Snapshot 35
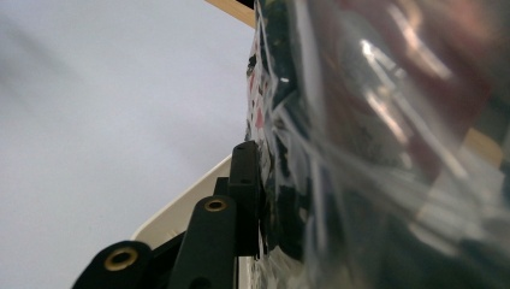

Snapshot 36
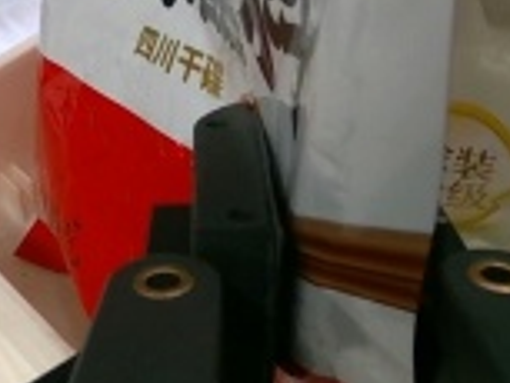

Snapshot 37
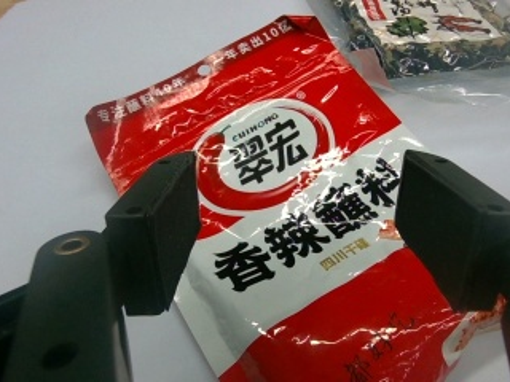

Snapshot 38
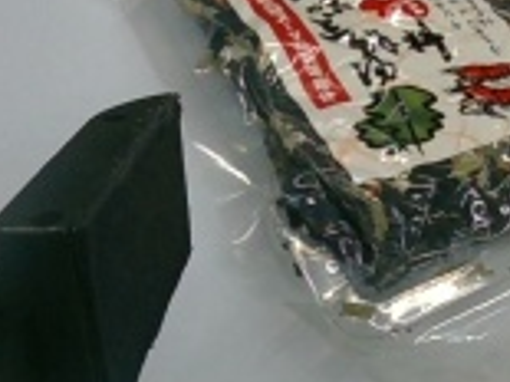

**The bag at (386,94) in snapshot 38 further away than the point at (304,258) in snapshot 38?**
yes

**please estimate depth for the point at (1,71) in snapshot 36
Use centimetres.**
17.1 centimetres

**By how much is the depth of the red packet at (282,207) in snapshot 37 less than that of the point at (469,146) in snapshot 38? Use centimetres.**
5.5 centimetres

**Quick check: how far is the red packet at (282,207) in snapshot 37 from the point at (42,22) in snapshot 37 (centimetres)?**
29.2 centimetres

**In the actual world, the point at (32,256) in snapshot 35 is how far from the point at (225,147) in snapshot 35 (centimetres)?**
19.9 centimetres

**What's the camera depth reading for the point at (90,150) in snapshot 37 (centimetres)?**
22.2 centimetres

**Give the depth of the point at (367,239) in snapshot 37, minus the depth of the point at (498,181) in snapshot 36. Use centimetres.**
4.2 centimetres

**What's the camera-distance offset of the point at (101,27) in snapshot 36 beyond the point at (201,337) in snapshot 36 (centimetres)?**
6.9 centimetres

